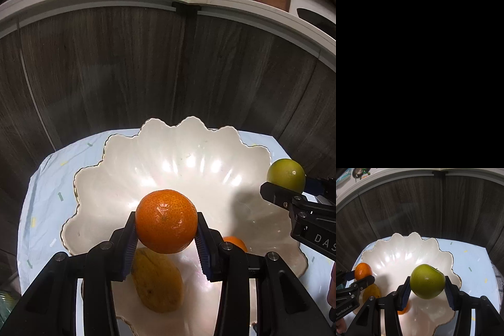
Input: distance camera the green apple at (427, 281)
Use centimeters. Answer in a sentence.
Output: The green apple at (427, 281) sits 8.3 centimetres from the camera.
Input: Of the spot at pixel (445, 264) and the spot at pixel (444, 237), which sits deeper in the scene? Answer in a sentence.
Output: Comparing the spot at pixel (444, 237) and the spot at pixel (445, 264), the more distant object is the spot at pixel (444, 237).
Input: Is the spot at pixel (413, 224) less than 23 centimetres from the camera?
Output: nope
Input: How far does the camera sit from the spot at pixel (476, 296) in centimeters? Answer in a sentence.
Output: Along the camera's viewing axis, the spot at pixel (476, 296) is 14.2 centimetres out.
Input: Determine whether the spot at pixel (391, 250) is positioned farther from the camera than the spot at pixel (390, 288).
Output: yep
